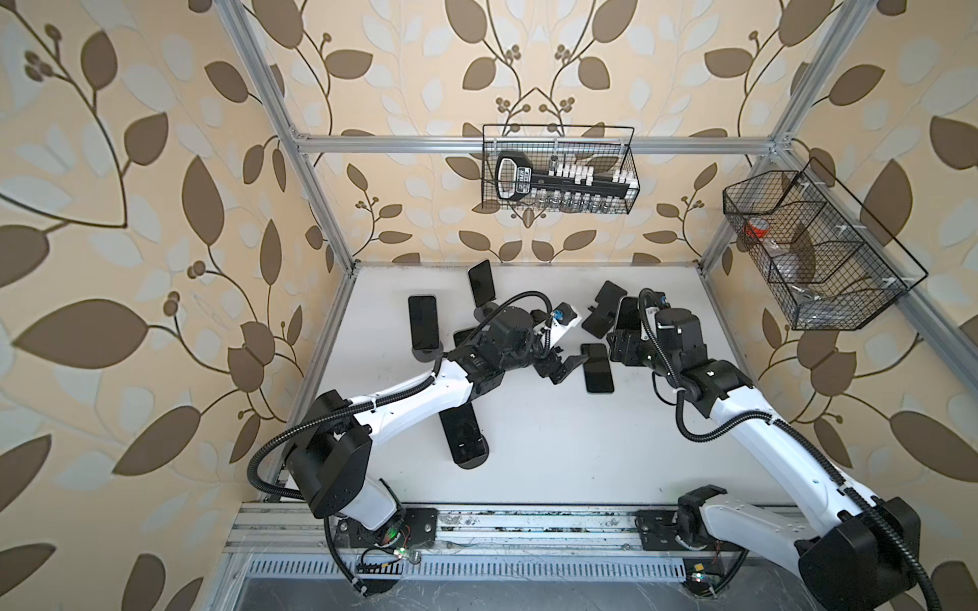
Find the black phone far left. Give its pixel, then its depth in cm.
(425, 329), 94.8 cm
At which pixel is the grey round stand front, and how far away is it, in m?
(473, 462), 0.787 m
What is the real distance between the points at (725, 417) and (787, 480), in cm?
9.4
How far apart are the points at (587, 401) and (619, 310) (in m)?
0.285
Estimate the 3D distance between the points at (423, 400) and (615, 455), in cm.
52.9
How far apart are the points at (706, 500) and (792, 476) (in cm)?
23.6
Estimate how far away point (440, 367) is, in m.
0.572
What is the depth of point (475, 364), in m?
0.603
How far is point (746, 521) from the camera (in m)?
0.556
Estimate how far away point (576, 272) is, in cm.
121.6
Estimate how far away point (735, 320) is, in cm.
114.6
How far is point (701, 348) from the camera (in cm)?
60.1
